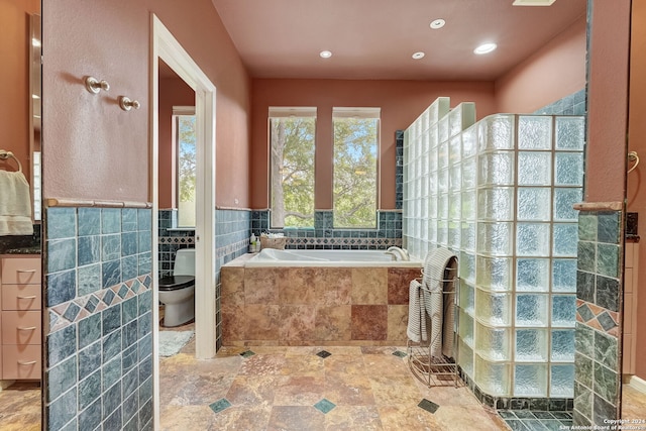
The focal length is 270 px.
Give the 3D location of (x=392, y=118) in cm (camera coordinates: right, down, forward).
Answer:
(83, -117, 327)

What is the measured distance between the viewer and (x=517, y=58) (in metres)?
2.72

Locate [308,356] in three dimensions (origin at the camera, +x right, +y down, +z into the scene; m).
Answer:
(-0.12, 1.11, 2.13)

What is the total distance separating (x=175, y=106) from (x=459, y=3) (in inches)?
116

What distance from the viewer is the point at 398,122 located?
3.27 metres

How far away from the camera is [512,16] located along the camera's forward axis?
2.15 meters

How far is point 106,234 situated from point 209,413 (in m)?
1.17

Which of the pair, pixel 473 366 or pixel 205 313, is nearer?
pixel 473 366

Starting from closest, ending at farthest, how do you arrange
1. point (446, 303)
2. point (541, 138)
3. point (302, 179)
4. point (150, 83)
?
1. point (150, 83)
2. point (541, 138)
3. point (446, 303)
4. point (302, 179)

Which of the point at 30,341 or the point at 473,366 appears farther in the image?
the point at 473,366

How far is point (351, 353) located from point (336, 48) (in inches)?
108

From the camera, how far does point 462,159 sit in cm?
184

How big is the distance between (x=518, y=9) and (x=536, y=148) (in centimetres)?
134

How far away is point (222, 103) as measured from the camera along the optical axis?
231cm

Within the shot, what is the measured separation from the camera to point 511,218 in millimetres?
1566

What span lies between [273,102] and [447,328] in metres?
2.94

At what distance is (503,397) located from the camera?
5.21 feet

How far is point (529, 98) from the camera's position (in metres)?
2.67

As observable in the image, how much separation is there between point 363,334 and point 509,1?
9.22ft

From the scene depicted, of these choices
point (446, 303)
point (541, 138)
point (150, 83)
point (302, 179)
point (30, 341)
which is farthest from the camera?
point (302, 179)

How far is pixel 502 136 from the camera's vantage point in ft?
5.14

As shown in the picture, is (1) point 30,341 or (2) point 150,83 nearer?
(1) point 30,341

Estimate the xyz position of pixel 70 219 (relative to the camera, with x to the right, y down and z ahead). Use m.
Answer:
(-0.83, 0.01, 0.89)
